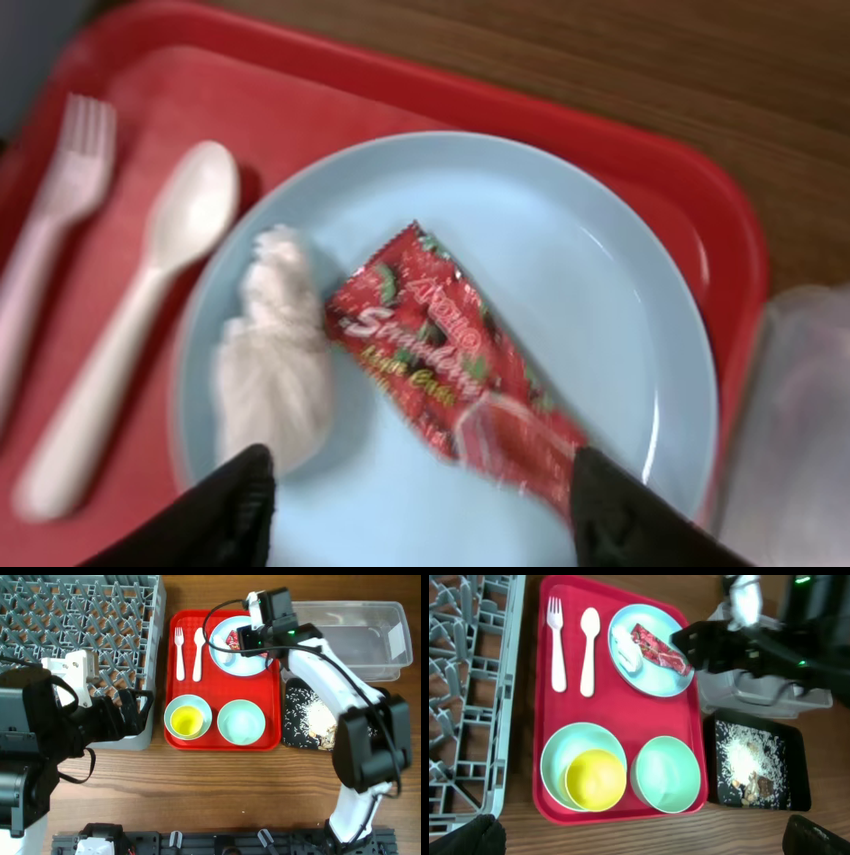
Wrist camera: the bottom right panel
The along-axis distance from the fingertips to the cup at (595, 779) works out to 8.7 in.
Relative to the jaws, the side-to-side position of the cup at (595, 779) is 2.3 in left.
